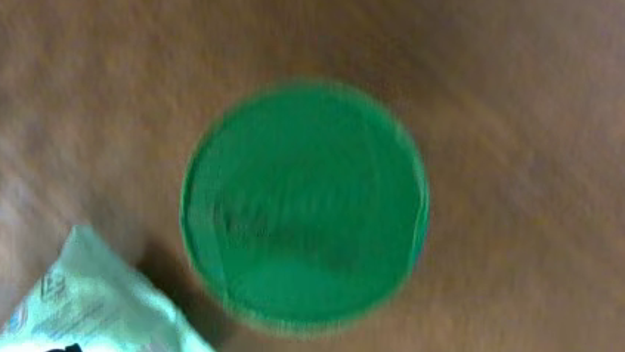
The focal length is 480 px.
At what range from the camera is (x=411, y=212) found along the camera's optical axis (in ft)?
0.395

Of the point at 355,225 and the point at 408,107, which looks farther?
the point at 408,107

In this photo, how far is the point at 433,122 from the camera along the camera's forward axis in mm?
212

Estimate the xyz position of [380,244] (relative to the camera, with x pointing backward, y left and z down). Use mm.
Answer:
(-120, -17, 17)

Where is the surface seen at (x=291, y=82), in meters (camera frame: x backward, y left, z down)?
(-0.222, 0.009, -0.043)

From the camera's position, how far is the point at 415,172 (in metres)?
0.122

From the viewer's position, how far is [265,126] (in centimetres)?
13.0

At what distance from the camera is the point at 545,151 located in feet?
0.672

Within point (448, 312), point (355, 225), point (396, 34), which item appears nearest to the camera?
point (355, 225)

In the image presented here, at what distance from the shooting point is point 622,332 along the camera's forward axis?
0.188m

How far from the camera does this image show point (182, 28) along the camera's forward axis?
0.233 meters

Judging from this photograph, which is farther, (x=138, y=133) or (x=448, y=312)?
(x=138, y=133)

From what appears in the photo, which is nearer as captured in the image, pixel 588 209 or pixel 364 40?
pixel 588 209

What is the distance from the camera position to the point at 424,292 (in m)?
0.199

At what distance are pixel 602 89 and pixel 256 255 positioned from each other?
17.3cm

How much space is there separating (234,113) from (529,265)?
14.0 centimetres

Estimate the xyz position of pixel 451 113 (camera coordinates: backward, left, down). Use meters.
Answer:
(-0.212, -0.061, -0.027)

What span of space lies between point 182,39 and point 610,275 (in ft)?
0.708

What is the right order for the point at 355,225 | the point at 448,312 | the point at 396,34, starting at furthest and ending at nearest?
the point at 396,34, the point at 448,312, the point at 355,225

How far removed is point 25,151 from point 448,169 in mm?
197

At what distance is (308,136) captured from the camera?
12.8 centimetres

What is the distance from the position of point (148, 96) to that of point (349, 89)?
0.094m

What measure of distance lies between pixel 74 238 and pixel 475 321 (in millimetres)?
168
